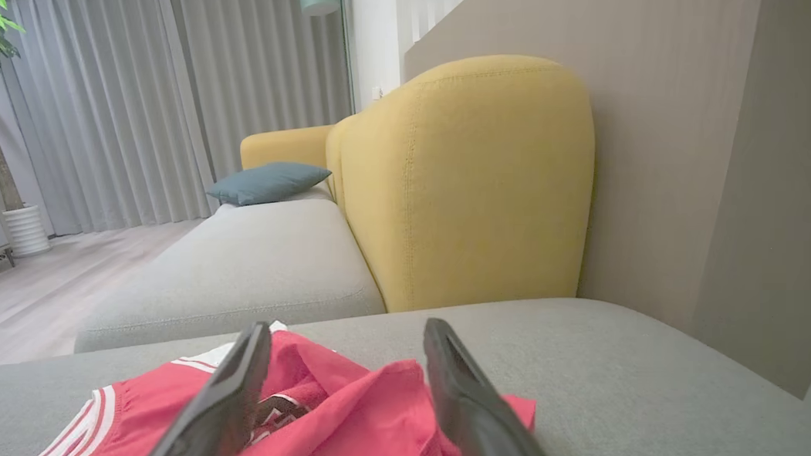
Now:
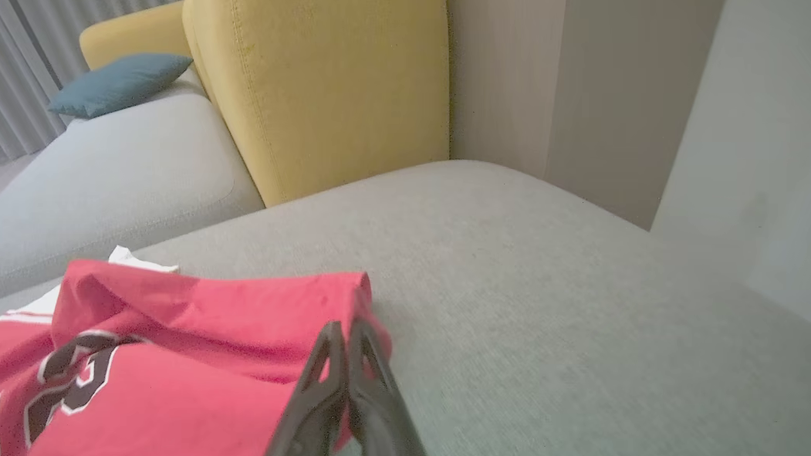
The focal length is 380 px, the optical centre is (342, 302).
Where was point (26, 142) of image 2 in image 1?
[174, 212]
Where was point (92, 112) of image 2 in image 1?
[242, 201]
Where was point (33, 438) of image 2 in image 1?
out of view
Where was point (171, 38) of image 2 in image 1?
[315, 153]
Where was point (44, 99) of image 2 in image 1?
[198, 181]
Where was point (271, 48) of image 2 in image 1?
[433, 183]
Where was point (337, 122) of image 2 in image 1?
[476, 248]
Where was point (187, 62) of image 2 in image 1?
[327, 174]
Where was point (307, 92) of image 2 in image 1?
[455, 220]
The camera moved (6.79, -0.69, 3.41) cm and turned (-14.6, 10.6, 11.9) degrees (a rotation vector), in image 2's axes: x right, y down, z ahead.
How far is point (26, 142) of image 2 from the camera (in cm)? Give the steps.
Same point in image 1: (174, 212)
Lens distortion: too large to triangulate
Depth by eye ≈ 298.5 cm
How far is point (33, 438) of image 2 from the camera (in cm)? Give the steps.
Same point in image 1: out of view, so can't triangulate
Depth by eye ≈ 20.6 cm
